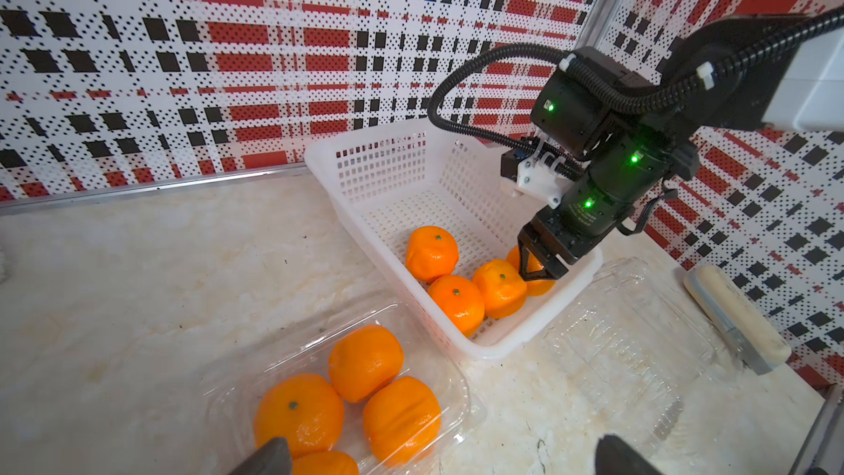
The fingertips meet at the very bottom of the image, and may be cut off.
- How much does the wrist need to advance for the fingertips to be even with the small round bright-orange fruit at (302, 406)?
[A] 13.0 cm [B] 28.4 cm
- [A]
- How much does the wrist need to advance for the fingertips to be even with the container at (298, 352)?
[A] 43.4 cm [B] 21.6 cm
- [B]
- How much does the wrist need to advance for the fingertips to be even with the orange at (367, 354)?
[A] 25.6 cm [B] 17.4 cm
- [B]
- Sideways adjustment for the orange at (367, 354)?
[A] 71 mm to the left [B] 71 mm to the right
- [A]
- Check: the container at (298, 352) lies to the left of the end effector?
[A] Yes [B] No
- [A]
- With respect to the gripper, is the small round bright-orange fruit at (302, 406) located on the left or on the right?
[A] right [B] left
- [B]
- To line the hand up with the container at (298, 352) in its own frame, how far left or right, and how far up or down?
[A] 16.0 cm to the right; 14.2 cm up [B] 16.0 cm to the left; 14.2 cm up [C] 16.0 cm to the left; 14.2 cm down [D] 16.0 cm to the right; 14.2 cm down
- [C]
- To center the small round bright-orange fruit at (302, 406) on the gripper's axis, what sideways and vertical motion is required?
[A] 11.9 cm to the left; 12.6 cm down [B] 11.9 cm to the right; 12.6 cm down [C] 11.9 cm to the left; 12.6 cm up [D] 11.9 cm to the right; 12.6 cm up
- [A]
